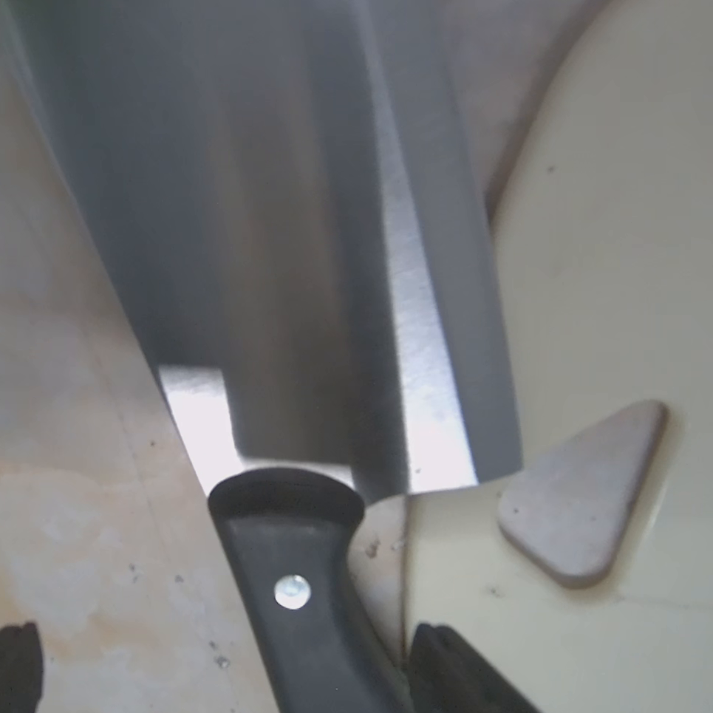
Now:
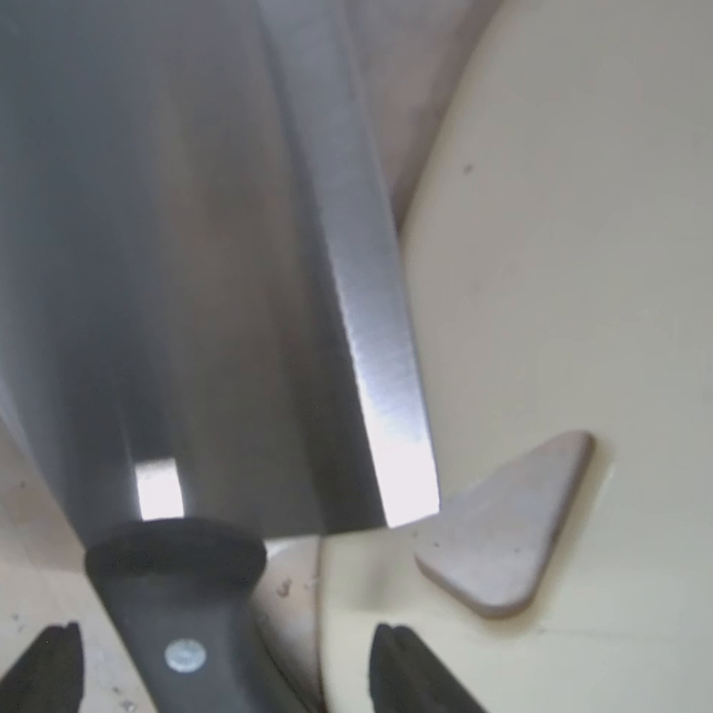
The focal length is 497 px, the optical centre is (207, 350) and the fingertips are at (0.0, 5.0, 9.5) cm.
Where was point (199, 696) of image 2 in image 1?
[302, 632]
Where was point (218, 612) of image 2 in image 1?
[323, 552]
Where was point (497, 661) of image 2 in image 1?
[576, 628]
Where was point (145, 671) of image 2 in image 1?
[254, 608]
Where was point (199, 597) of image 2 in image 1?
[308, 536]
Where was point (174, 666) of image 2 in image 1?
[281, 602]
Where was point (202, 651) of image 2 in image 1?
[307, 588]
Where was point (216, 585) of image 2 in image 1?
[323, 526]
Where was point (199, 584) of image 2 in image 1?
[309, 523]
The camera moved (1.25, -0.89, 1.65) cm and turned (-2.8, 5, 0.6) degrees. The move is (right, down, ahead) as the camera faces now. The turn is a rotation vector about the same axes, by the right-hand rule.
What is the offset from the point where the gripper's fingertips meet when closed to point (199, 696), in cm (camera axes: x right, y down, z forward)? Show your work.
Same point in image 1: (302, 632)
Lens distortion: small
Without the rotation = (302, 632) rotated by (2.8, -5, -0.6) degrees = (259, 597)
Shift in y = 597 - 696 = -99 px
Pixels from centre = 597 - 350 = 247 px
Depth = (focal length · move down - pixels from centre · move ahead) / shift = (497 · (-0.89) - 247 · 1.65) / (-99) = (-442.33 - 407.55) / (-99) = -849.88 / (-99) = 8.6 cm
Right of the camera ≈ -0.1 cm
Down from the camera ≈ 5.6 cm
From the fingertips = (right, down, depth) - fingertips = (-0.1, 5.6, 8.6) - (0.0, 5.0, 9.5) = (-0.1, 0.6, -0.9) cm
Between the fingers? yes
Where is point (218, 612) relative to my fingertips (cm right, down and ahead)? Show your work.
Same point in image 1: (323, 552)
Lens distortion: small
Without the rotation = (323, 552) rotated by (2.8, -5, -0.6) degrees = (278, 520)
Shift in y = 520 - 612 = -92 px
Pixels from centre = 520 - 350 = 170 px
Depth = (focal length · move down - pixels from centre · move ahead) / shift = (497 · (-0.89) - 170 · 1.65) / (-92) = (-442.33 - 280.5) / (-92) = -722.83 / (-92) = 7.9 cm
Right of the camera ≈ 0.2 cm
Down from the camera ≈ 3.9 cm
From the fingertips = (right, down, depth) - fingertips = (0.2, 3.9, 7.9) - (0.0, 5.0, 9.5) = (0.2, -1.1, -1.6) cm
Between the fingers? no
